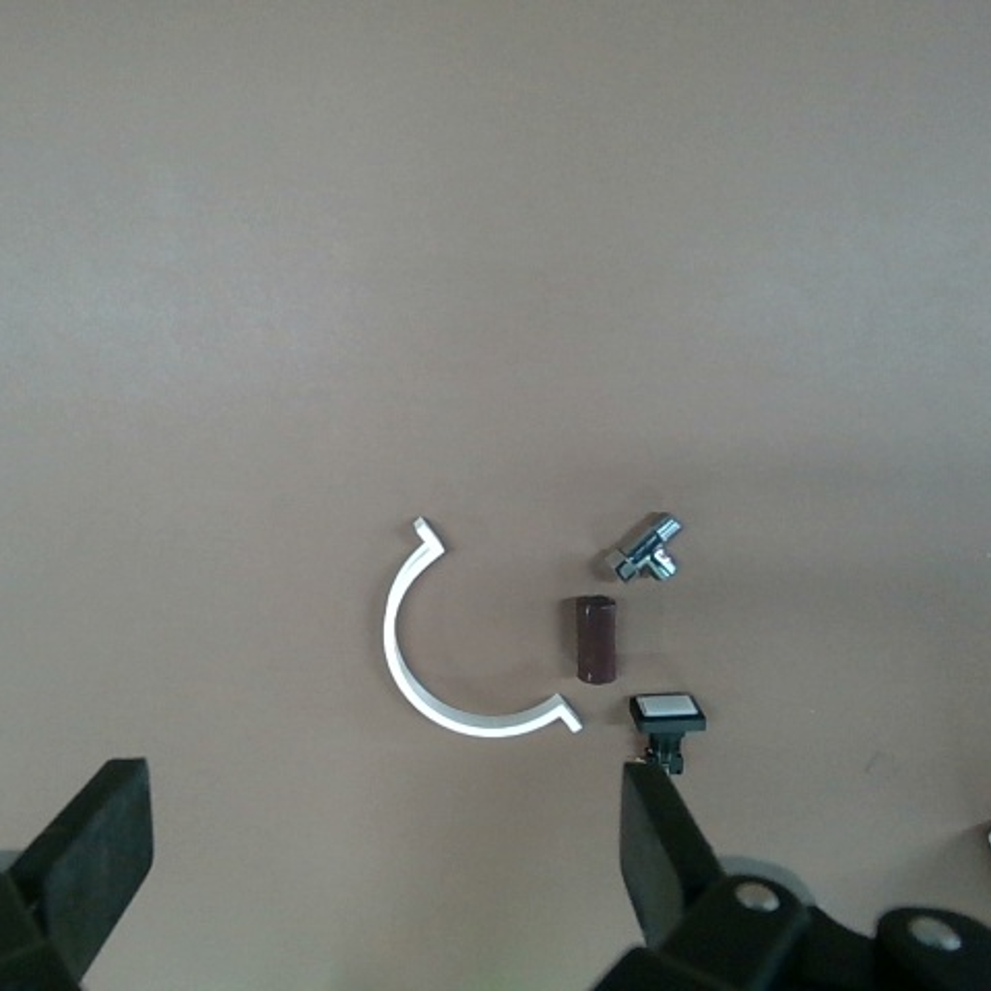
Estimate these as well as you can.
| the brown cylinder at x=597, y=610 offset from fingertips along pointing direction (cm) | 42 |
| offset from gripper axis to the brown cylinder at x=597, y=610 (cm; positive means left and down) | [-13, 5] |
